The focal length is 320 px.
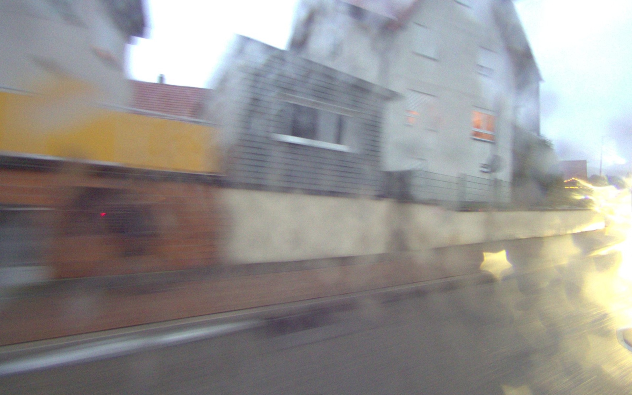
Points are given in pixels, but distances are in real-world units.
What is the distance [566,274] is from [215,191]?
24.6ft

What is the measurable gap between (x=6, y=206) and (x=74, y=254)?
1.09 metres

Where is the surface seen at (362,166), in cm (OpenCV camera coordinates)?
(110, -81, 810)

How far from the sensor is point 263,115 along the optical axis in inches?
268

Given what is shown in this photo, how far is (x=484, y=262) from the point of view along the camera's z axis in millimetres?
7355

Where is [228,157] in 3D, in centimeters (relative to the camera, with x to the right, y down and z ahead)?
(-203, -92, 732)

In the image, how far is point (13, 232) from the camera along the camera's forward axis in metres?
4.55

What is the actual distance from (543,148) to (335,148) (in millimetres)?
16327

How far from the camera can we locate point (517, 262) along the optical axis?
7706 mm

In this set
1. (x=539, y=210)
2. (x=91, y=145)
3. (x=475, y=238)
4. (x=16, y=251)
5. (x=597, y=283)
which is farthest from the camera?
(x=539, y=210)

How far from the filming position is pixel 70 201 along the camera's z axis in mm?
5262

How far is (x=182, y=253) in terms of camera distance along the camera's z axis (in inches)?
234

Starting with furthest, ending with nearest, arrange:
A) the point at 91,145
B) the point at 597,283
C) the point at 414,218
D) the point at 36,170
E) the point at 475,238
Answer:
the point at 475,238, the point at 414,218, the point at 597,283, the point at 91,145, the point at 36,170

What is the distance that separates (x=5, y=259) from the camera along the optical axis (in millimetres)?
4513

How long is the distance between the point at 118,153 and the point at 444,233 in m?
8.72

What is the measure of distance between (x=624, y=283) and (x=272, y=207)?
22.9 feet

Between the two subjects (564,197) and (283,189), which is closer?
(283,189)

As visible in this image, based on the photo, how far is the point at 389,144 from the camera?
43.6 ft

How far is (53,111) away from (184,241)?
2.86 metres

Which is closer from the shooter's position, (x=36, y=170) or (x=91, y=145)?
(x=36, y=170)

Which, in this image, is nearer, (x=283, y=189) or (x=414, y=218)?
(x=283, y=189)

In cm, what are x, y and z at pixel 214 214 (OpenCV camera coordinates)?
(-200, 27, 625)

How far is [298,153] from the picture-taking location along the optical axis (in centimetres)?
719
